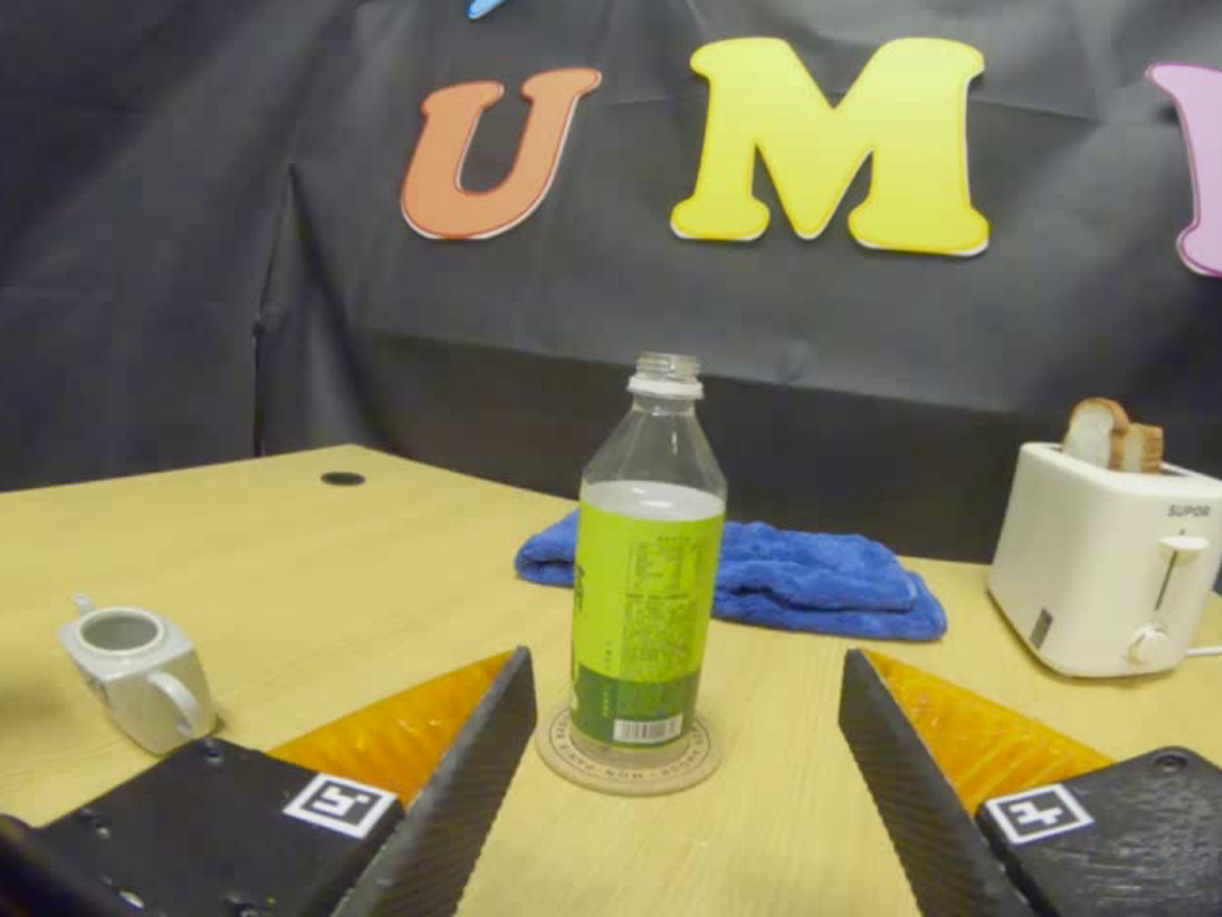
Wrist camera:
1. Quick one: is the bottle at [658, 491] under 0.9 inches wide?
1. No 2. Yes
1. No
2. Report the depth value at the coaster.
1. 6.1 inches 2. 9.1 inches 3. 4.0 inches
2. 9.1 inches
3. depth from camera for the bottle at [658, 491]
1. 8.7 inches 2. 4.8 inches
1. 8.7 inches
